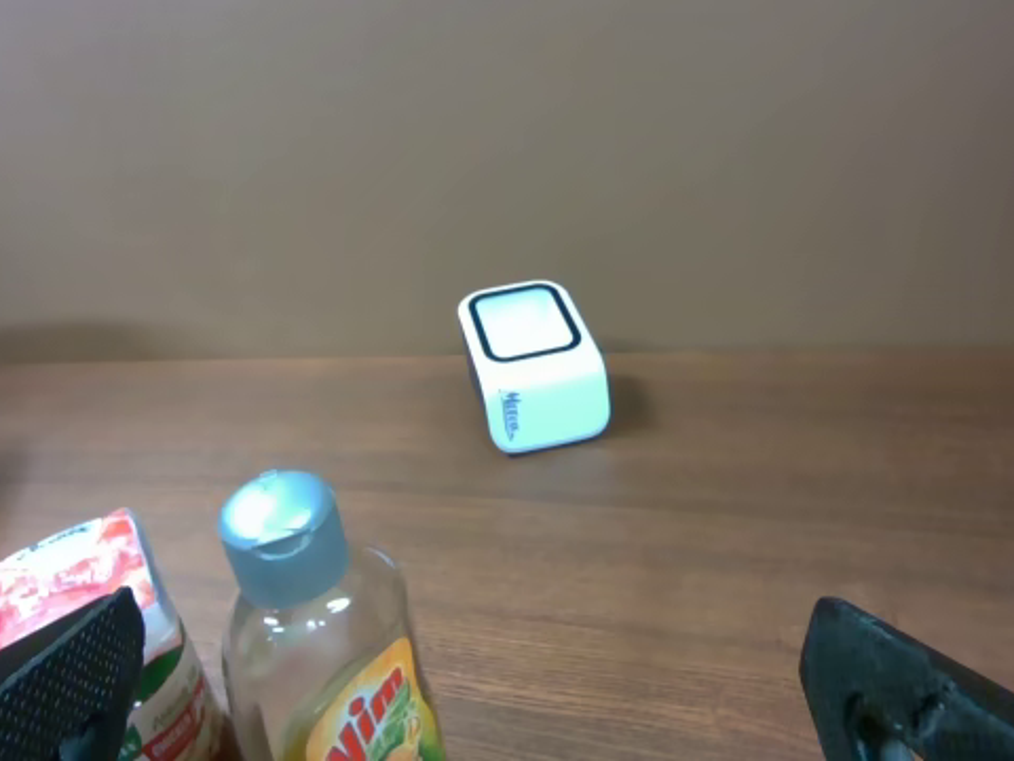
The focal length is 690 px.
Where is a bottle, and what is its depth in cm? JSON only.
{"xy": [326, 688], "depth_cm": 18.6}
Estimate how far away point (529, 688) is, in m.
0.31
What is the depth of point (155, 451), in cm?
58.3
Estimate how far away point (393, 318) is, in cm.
68.3
